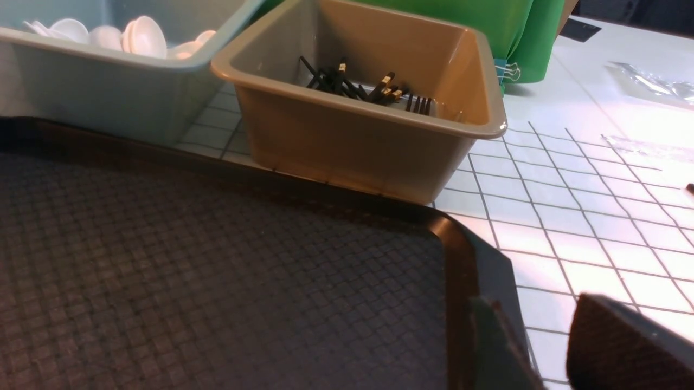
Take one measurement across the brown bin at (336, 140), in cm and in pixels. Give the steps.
True size ≈ 22.1 cm
Opposite edges: (212, 64), (505, 128)
Apparent size = √((505 − 212)² + (128 − 64)²) = 300 px
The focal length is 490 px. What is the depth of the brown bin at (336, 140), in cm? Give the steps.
Depth = focal length × true size ÷ apparent size = 490 × 22.1 ÷ 300 = 36.1 cm
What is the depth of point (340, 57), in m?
0.605
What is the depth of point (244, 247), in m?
0.333
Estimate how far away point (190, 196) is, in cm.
36.8
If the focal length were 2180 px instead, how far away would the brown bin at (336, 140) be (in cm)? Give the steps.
Depth = focal length × true size ÷ apparent size = 2180 × 22.1 ÷ 300 = 160.6 cm
